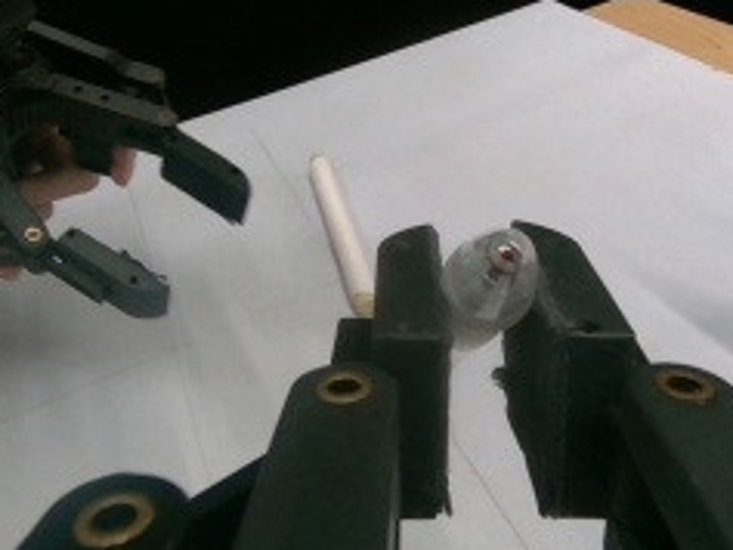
distance camera the spot at pixel <221, 301>
Round it. -> 36 cm
quick q: the spot at pixel <57, 128> under 46 cm from the cam? Reply YES or NO. -> YES
Which is closest to the camera between the spot at pixel <177, 427> and the spot at pixel <672, 449>? -> The spot at pixel <672, 449>
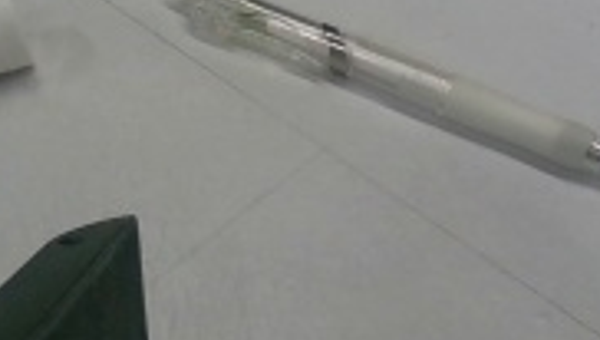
distance camera the spot at pixel <252, 153>
Round it. -> 19 cm
quick q: the spot at pixel <97, 28> under 12 cm from the cam? Reply YES or NO. -> NO
